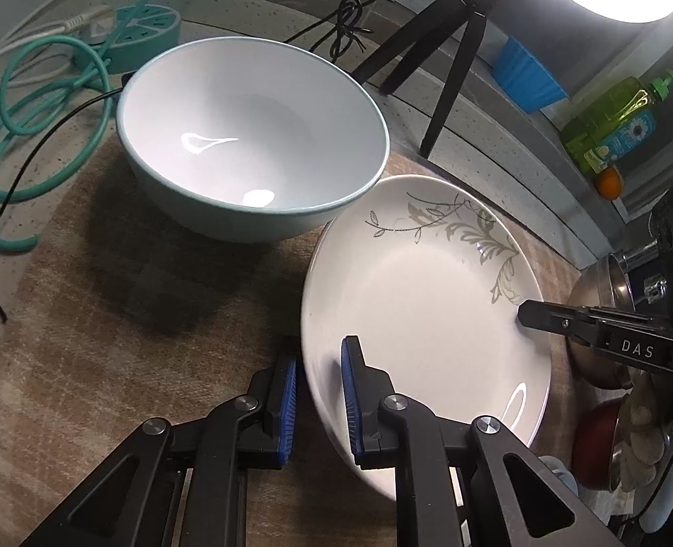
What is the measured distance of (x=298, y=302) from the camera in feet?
0.461

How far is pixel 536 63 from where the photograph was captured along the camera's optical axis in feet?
0.774

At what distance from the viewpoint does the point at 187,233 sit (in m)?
0.127

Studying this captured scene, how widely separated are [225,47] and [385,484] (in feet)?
0.666

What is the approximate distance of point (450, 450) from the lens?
0.216 ft

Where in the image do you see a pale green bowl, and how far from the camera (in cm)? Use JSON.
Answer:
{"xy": [248, 136], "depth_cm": 13.1}

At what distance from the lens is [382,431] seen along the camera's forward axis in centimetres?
7.1

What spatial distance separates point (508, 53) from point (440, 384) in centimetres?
39.5

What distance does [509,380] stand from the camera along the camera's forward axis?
0.167m

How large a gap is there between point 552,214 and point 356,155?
0.468 meters

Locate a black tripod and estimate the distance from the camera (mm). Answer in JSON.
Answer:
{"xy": [464, 57], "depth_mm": 186}

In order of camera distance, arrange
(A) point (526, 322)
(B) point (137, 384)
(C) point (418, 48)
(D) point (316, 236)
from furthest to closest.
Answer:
1. (C) point (418, 48)
2. (A) point (526, 322)
3. (D) point (316, 236)
4. (B) point (137, 384)

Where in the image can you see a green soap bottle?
(616, 121)

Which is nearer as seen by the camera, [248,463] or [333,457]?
[248,463]

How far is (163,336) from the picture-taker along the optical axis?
0.356 feet

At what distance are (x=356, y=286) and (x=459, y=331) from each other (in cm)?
7.7

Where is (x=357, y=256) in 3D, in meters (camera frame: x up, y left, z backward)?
(0.009, -0.011, -0.152)

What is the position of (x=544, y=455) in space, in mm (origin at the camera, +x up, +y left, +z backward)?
(-159, -184, -180)

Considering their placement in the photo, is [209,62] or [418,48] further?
[418,48]

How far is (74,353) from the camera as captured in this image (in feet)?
0.287
